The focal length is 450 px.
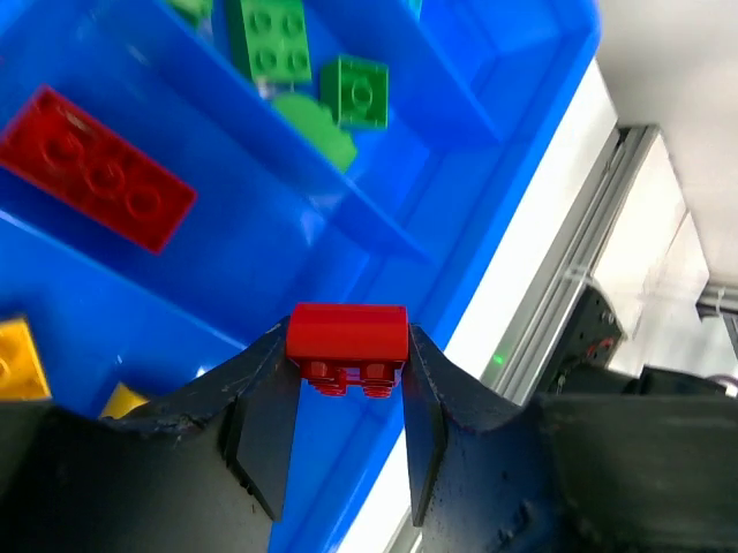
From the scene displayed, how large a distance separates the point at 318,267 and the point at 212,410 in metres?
0.188

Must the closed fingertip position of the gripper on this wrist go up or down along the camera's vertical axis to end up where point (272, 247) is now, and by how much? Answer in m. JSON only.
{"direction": "up", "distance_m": 0.034}

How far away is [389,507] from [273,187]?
0.795 feet

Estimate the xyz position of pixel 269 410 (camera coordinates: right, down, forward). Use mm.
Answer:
(-22, 28, 98)

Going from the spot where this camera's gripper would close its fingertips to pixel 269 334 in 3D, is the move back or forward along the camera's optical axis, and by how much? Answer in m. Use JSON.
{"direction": "back", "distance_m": 0.023}

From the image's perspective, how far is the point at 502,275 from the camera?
1.207 feet

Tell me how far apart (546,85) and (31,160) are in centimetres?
24.7

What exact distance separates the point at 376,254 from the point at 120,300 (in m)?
0.136

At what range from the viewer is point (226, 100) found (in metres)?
0.182

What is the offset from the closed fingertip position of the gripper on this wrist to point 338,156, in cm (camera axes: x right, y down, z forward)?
(-0.9, -7.7, 7.0)

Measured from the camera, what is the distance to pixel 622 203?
1.504 feet

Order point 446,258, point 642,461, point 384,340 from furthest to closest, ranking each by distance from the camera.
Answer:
1. point 446,258
2. point 384,340
3. point 642,461

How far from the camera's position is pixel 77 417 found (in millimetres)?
40

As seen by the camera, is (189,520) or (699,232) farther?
(699,232)

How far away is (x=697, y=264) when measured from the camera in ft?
1.968

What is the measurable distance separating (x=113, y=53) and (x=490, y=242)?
0.184 meters

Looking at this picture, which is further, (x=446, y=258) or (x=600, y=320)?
(x=600, y=320)

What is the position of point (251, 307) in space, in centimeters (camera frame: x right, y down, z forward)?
(-6.1, 1.4, 23.7)

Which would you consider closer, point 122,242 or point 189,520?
point 189,520

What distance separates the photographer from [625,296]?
0.486 meters

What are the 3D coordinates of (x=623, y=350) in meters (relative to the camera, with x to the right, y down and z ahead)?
(0.287, 0.079, 0.507)

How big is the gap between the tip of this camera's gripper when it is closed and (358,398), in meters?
0.078

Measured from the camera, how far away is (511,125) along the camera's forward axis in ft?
0.833

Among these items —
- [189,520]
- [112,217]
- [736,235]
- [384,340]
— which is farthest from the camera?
[736,235]

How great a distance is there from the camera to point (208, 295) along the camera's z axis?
8.72 inches

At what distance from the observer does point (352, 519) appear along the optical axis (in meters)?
0.194

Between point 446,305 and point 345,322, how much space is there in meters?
0.098
